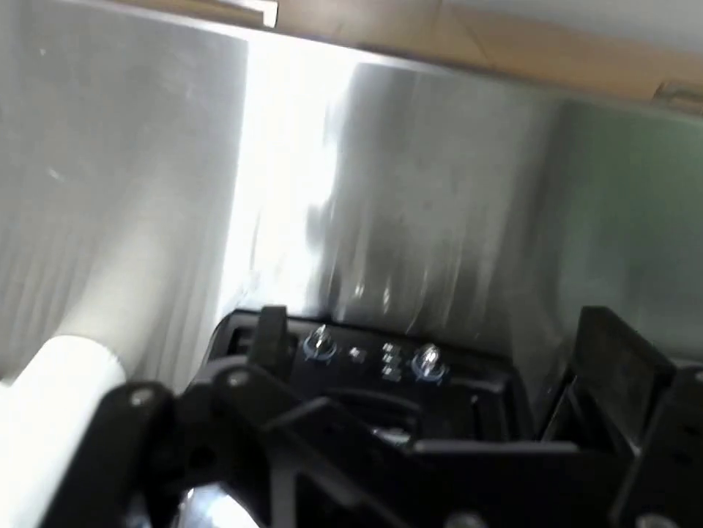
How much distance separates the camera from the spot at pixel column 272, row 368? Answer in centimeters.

Estimated at 12.5cm.

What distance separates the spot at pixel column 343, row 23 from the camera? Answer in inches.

It's about 14.5in away.

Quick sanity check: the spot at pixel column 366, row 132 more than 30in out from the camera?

no

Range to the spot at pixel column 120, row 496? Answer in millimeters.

81mm from the camera.

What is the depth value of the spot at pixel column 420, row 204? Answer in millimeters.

It's 416mm away.

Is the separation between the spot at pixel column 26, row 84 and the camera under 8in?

no

